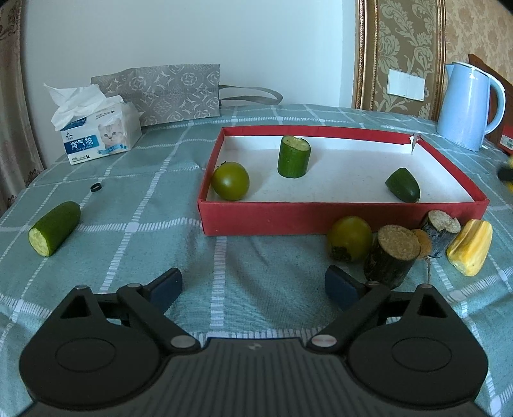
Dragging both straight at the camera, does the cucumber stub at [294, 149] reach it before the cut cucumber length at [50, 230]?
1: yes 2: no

2

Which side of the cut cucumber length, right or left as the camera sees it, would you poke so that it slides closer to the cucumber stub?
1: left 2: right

1

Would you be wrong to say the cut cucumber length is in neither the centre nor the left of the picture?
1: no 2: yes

2

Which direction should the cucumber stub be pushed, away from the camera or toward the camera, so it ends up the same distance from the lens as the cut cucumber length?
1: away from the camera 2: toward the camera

2

